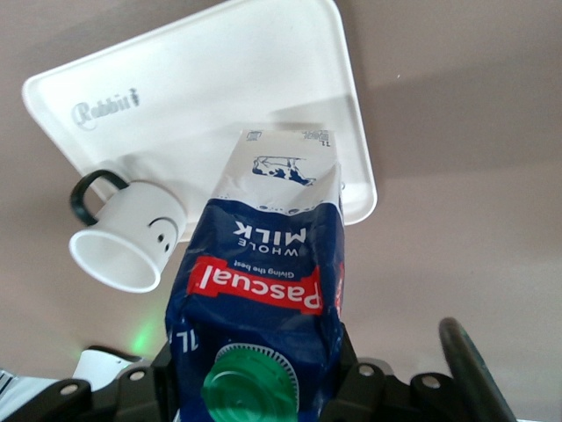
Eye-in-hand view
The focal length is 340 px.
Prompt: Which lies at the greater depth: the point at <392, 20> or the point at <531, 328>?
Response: point at <531, 328>

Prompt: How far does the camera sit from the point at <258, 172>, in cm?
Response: 21.2

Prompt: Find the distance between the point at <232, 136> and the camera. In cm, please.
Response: 31.6

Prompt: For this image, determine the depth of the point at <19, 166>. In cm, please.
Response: 41.0

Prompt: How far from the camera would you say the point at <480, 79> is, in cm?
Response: 24.4

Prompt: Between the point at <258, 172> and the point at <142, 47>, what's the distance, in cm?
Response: 16.1

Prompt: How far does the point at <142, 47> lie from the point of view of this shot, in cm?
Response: 27.5

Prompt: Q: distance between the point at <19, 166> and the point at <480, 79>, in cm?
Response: 49.4

